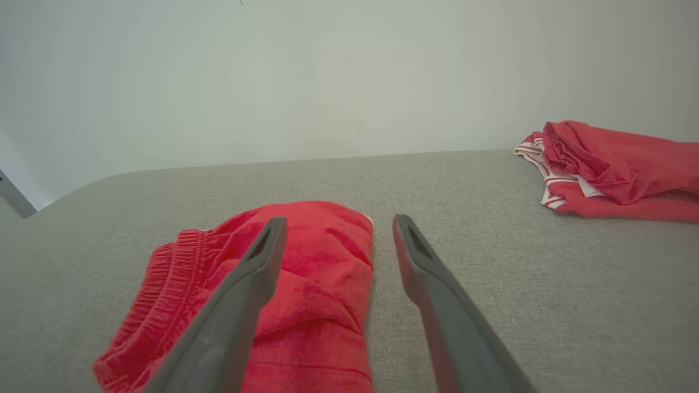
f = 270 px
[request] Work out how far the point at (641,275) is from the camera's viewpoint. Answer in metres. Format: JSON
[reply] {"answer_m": 0.18}
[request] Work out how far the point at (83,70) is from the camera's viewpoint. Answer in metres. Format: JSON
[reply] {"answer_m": 0.59}
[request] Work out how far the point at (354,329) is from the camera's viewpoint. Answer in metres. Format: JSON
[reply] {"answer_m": 0.15}
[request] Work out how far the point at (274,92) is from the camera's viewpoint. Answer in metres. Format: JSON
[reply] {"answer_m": 0.55}
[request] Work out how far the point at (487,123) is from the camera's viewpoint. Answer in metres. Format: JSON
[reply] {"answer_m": 0.52}
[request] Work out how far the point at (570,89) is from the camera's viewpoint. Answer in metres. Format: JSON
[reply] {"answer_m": 0.46}
